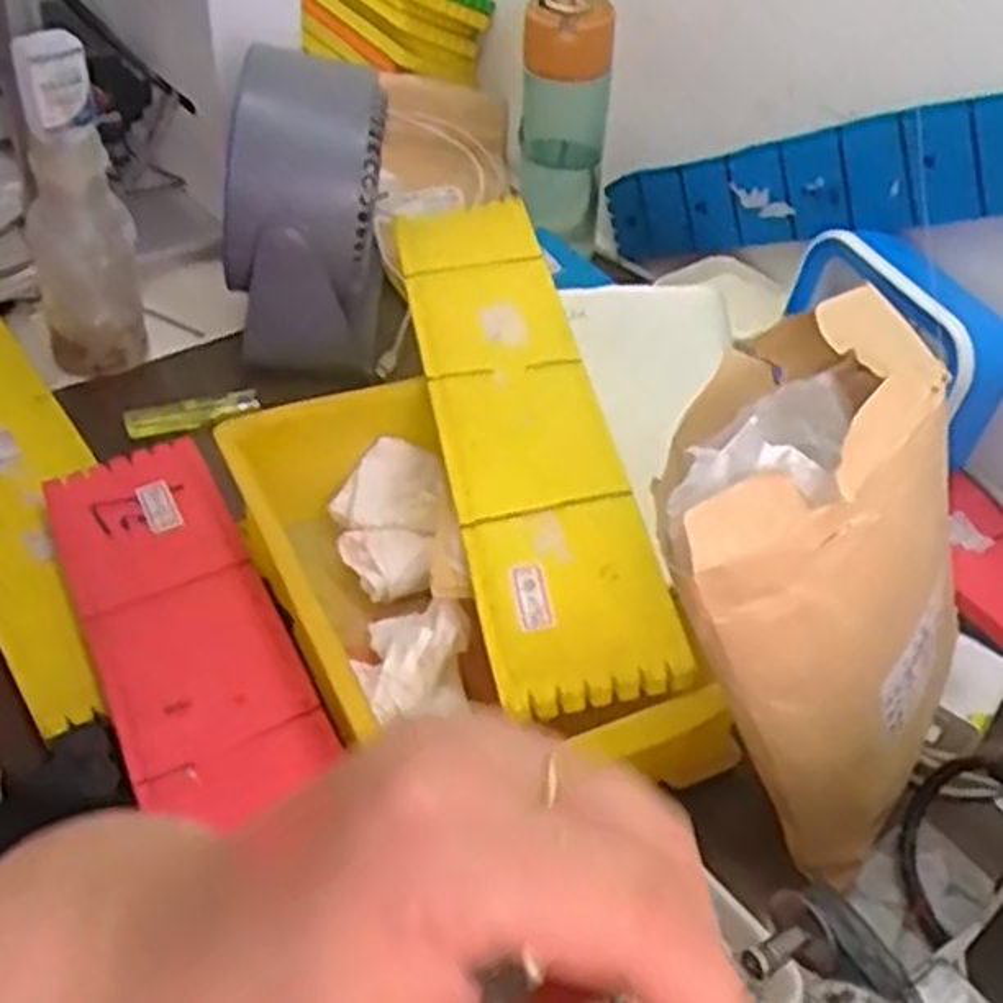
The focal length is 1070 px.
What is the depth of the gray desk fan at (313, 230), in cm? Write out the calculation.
Edge pixels: (311, 56), (297, 371)
True span ≈ 19.7 cm
Span in pixels = √((311 − 297)² + (371 − 56)²) = 315 px
Distance from the camera = focal length × true span / span in pixels = 1070 × 19.7 / 315 = 66.9 cm
